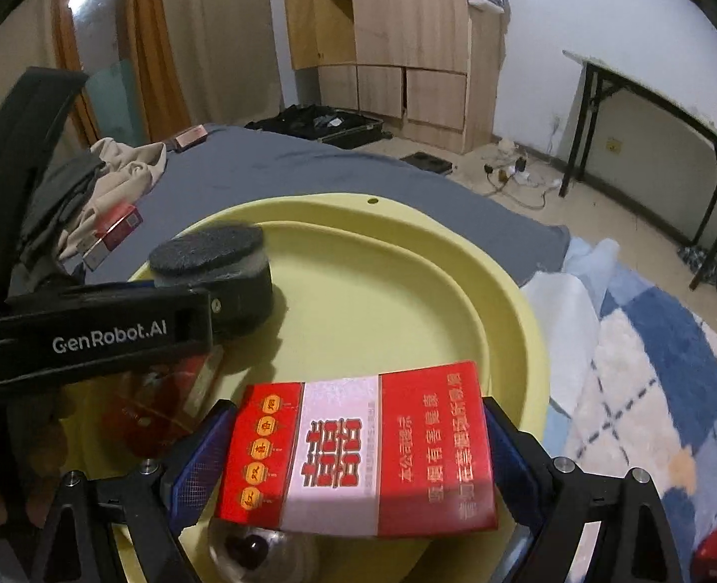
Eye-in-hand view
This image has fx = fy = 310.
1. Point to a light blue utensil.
Light blue utensil not found.
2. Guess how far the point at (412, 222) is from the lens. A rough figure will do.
~0.2 m.
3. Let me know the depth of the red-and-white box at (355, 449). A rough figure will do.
~0.1 m.
